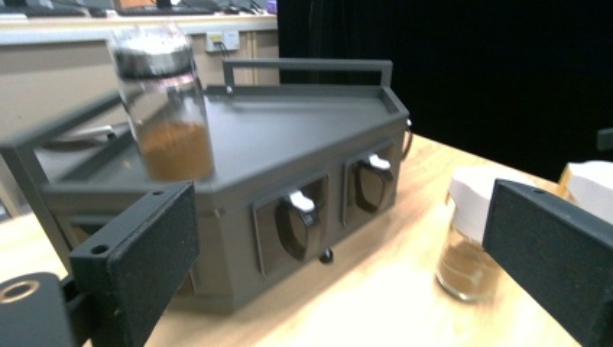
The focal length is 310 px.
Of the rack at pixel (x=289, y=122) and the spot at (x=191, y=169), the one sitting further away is the rack at pixel (x=289, y=122).
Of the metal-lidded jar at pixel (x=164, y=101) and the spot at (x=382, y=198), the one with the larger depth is the spot at (x=382, y=198).
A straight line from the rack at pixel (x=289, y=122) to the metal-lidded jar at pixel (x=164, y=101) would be 6 in long.
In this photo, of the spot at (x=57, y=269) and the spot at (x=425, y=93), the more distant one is the spot at (x=425, y=93).
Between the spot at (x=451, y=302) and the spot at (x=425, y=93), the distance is 41 in.
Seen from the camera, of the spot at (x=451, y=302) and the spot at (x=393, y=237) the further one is the spot at (x=393, y=237).
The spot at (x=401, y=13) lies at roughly 48 in from the camera.
